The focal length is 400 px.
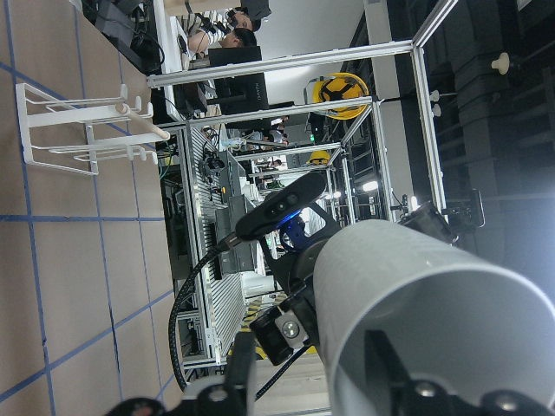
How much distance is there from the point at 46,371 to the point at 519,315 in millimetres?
698

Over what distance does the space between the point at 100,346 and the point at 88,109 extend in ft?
1.55

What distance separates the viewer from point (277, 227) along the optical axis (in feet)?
1.07

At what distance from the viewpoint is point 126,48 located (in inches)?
47.13

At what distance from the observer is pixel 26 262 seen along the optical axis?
620 millimetres

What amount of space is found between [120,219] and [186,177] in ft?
2.89

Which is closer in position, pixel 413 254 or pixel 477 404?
pixel 413 254

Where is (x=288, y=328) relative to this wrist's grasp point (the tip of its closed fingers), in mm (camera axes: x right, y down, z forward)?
(-8, 10, 68)

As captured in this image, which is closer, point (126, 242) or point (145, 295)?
point (126, 242)

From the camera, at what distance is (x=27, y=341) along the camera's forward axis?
0.60 metres

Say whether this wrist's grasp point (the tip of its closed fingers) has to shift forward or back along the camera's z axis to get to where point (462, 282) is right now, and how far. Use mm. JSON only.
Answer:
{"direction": "forward", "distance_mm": 26}

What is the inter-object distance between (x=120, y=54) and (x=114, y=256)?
0.59 m

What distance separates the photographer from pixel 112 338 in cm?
87.1

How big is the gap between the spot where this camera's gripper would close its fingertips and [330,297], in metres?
0.02

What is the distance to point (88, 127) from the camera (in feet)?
2.86

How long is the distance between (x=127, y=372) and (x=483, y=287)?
93.7cm

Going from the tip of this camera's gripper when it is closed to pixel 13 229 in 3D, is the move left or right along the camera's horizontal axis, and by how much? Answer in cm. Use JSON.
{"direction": "left", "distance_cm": 41.4}

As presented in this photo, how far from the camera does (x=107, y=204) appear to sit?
3.050 feet

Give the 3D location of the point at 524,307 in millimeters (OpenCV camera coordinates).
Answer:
(96, 40, 158)

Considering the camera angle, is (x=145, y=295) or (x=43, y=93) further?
(x=145, y=295)

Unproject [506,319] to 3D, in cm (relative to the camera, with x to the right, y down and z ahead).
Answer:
(9.5, 4.7, 16.9)

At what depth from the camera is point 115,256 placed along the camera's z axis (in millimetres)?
937

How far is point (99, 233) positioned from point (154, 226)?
36.9cm

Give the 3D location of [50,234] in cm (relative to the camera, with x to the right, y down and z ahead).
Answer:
(-39.8, 4.7, 69.1)

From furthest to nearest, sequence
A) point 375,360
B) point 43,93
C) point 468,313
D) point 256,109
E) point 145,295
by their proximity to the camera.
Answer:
1. point 256,109
2. point 145,295
3. point 43,93
4. point 468,313
5. point 375,360

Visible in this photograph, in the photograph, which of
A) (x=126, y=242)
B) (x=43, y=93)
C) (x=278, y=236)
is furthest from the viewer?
(x=126, y=242)

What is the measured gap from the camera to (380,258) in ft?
0.53
